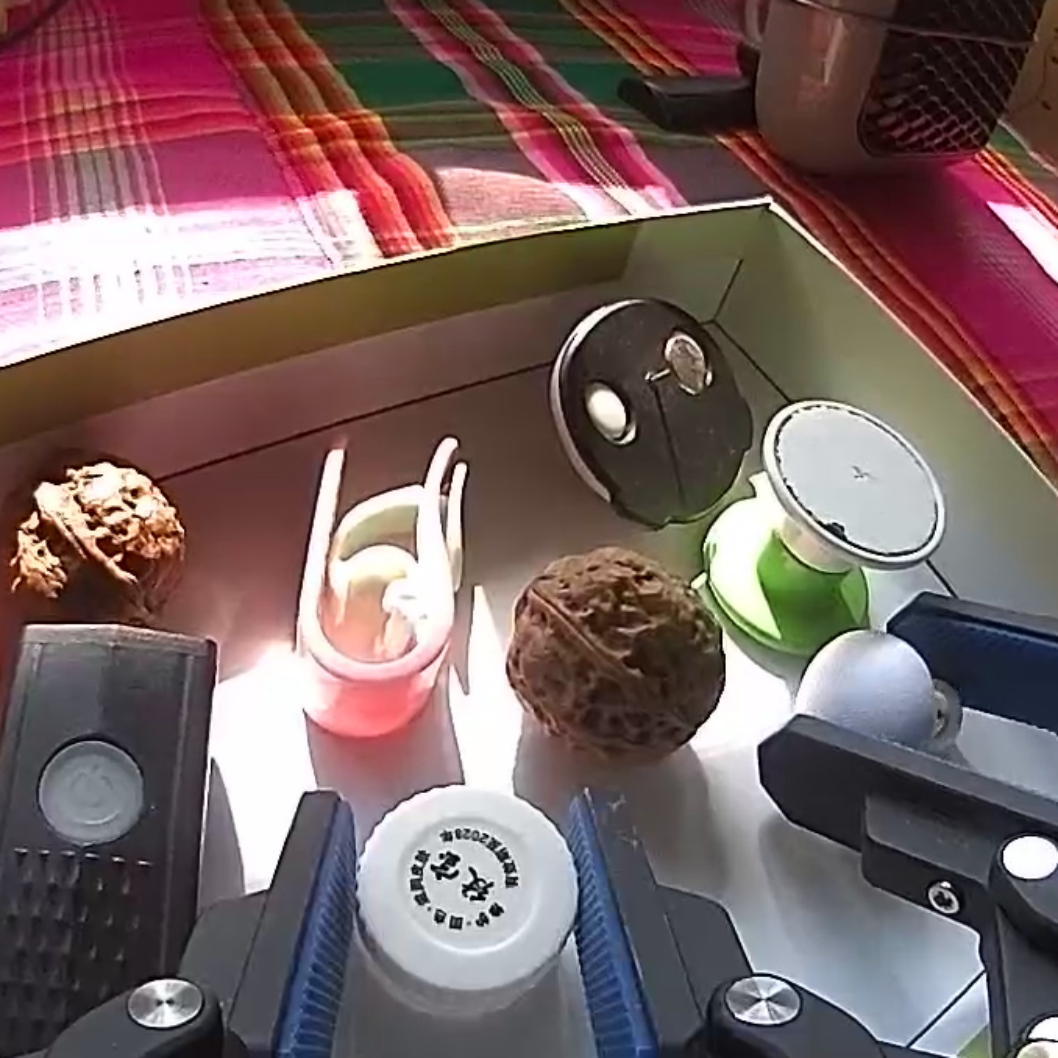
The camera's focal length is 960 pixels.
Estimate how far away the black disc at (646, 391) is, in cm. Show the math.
True span: about 4.2 cm
Edge pixels: (621, 300), (683, 524)
Span in pixels = sqrt((683 - 621)^2 + (524 - 300)^2) = 232 px
Distance from the camera = focal length * true span / span in pixels = 960 * 4.2 / 232 = 17.4 cm
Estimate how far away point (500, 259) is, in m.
0.16
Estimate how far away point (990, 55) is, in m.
0.25
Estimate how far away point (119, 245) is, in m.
0.20
